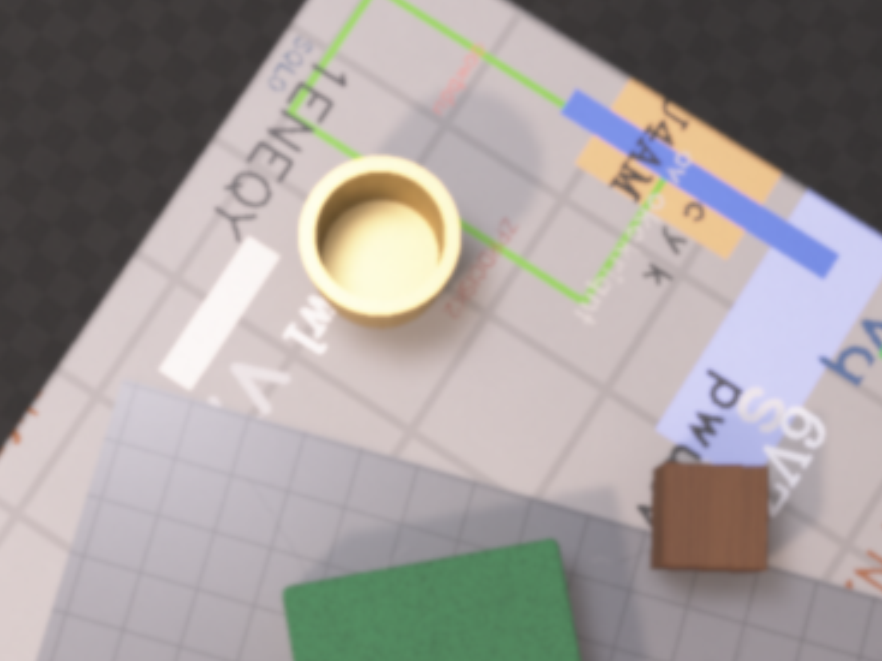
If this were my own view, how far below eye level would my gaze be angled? about 82°
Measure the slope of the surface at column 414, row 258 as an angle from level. about 0°
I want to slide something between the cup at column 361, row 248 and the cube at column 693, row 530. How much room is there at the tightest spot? about 9.6 cm
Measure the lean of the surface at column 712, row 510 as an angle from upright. about 90°
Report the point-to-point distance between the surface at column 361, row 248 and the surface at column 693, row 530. about 15.4 cm
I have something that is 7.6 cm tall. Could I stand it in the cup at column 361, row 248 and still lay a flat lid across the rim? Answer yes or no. no
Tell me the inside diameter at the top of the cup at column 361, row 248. about 4.5 cm
